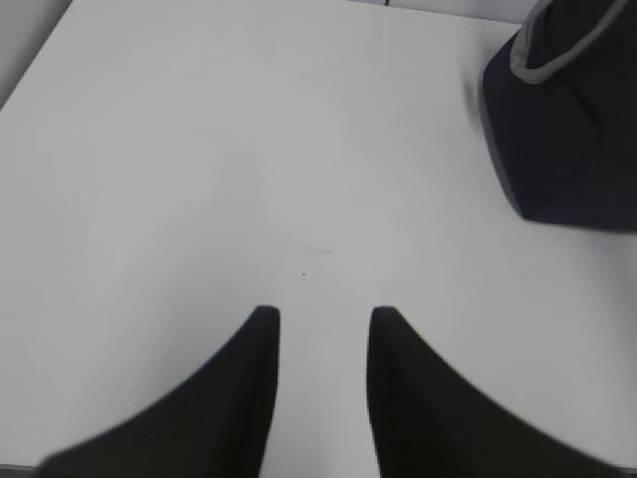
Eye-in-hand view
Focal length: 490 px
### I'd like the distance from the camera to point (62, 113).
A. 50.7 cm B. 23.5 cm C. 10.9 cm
A

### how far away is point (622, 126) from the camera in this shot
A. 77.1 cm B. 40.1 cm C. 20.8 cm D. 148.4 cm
B

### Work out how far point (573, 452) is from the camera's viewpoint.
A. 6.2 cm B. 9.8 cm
A

